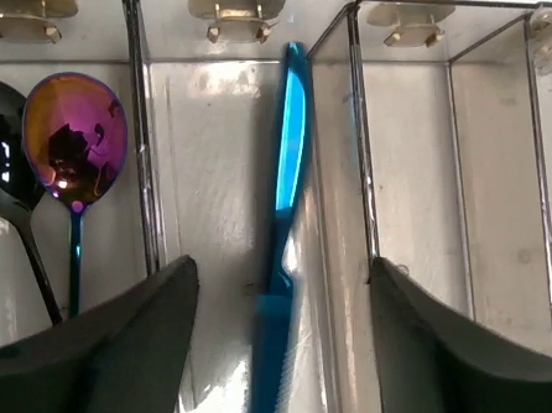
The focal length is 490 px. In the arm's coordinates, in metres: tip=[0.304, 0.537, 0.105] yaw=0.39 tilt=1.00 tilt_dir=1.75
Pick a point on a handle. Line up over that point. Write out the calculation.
Handle: pixel (24, 230)
Spot straight below the gripper: (237, 262)
Error right in the image ≈ -0.090 m
Error up in the image ≈ 0.013 m
Image right, in the arm's axes = (cos(yaw), sin(yaw)) = (cos(0.39), sin(0.39)) = (0.925, 0.380)
Image up, in the arm's axes = (-sin(yaw), cos(yaw)) = (-0.380, 0.925)
Move = error right * image right + error up * image up = -0.090 * (0.925, 0.380) + 0.013 * (-0.380, 0.925) = (-0.088, -0.022) m
Target = tip + move = (0.304, 0.537) + (-0.088, -0.022) = (0.216, 0.515) m
Distance to move = sqrt((-0.088)^2 + (-0.022)^2) = 0.091 m
Lined up to begin with (within 0.02 m)? 0.091 >= 0.02, so no
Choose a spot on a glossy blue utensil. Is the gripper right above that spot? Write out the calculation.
Glossy blue utensil: pixel (274, 304)
Spot straight below the gripper: (237, 262)
Error right in the image ≈ 0.017 m
Error up in the image ≈ -0.020 m
Image right, in the arm's axes = (cos(yaw), sin(yaw)) = (cos(0.39), sin(0.39)) = (0.925, 0.380)
Image up, in the arm's axes = (-sin(yaw), cos(yaw)) = (-0.380, 0.925)
Move = error right * image right + error up * image up = 0.017 * (0.925, 0.380) + (-0.020) * (-0.380, 0.925) = (0.023, -0.012) m
Target = tip + move = (0.304, 0.537) + (0.023, -0.012) = (0.327, 0.525) m
Distance to move = sqrt(0.023^2 + (-0.012)^2) = 0.026 m
Lined up (within 0.02 m)? 0.026 >= 0.02, so no
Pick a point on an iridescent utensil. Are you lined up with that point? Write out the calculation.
Iridescent utensil: pixel (73, 119)
Spot straight below the gripper: (237, 262)
Error right in the image ≈ -0.069 m
Error up in the image ≈ 0.054 m
Image right, in the arm's axes = (cos(yaw), sin(yaw)) = (cos(0.39), sin(0.39)) = (0.925, 0.380)
Image up, in the arm's axes = (-sin(yaw), cos(yaw)) = (-0.380, 0.925)
Move = error right * image right + error up * image up = -0.069 * (0.925, 0.380) + 0.054 * (-0.380, 0.925) = (-0.084, 0.024) m
Target = tip + move = (0.304, 0.537) + (-0.084, 0.024) = (0.220, 0.561) m
Distance to move = sqrt((-0.084)^2 + 0.024^2) = 0.087 m
Lined up (within 0.02 m)? 0.087 >= 0.02, so no
